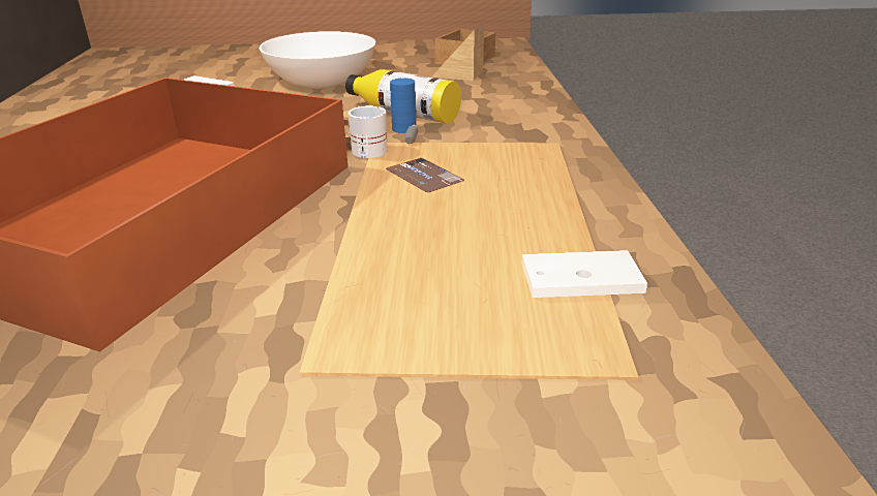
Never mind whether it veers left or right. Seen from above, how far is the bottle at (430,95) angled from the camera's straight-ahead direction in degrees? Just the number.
58
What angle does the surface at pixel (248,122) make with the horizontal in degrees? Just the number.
90
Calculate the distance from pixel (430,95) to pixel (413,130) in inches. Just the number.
2.8
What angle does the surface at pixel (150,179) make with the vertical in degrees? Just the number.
90
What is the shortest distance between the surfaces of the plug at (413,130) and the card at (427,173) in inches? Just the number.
1.7
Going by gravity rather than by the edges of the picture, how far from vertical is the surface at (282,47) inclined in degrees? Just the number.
22
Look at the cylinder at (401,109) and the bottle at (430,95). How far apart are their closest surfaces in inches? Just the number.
0.3
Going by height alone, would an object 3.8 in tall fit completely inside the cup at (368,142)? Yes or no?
no
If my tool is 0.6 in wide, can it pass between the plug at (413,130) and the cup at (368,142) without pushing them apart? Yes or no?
yes
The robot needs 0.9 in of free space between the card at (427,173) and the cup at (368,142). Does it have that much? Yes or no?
yes
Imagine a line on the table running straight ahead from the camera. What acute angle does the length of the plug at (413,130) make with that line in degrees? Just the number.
7
